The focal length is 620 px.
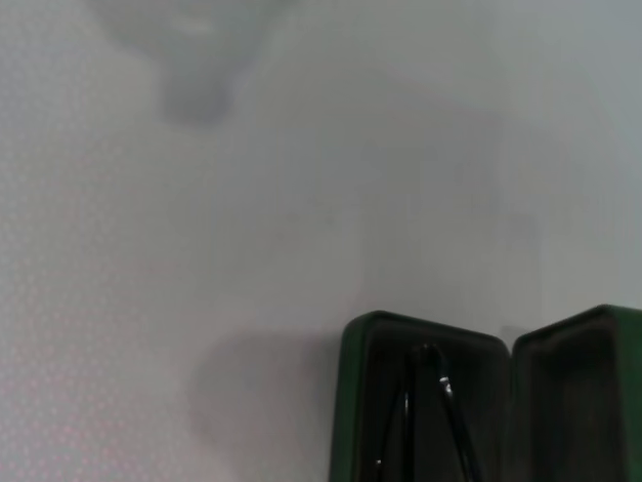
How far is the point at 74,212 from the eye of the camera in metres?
0.16

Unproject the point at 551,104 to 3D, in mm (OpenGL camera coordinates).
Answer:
(96, 57, -261)

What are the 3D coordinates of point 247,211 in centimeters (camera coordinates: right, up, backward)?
(-2.2, 0.9, -18.1)

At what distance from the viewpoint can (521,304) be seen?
0.22m

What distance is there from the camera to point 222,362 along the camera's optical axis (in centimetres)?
16.6

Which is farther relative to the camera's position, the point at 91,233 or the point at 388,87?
the point at 388,87

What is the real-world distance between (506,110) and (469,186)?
0.04 m

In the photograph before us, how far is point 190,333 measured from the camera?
164 millimetres

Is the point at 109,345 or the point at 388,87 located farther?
the point at 388,87

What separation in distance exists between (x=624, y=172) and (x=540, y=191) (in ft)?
0.18

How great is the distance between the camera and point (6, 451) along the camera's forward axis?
138 mm

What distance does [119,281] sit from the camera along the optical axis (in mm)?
159

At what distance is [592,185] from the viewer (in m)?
0.26

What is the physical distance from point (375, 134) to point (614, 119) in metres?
0.13

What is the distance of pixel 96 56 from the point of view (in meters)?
0.17

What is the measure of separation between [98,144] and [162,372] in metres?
0.06

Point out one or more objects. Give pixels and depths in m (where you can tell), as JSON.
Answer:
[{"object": "black glasses", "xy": [456, 417]}, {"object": "case", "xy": [353, 406], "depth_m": 0.169}]
